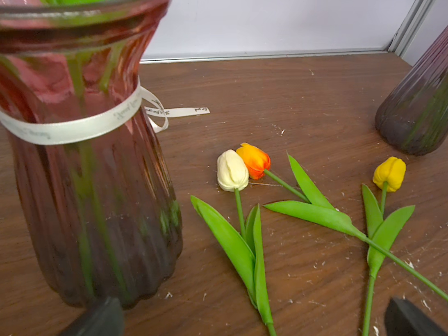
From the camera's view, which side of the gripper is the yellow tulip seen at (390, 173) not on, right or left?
left
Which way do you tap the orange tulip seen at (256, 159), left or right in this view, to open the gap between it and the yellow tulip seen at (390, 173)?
left
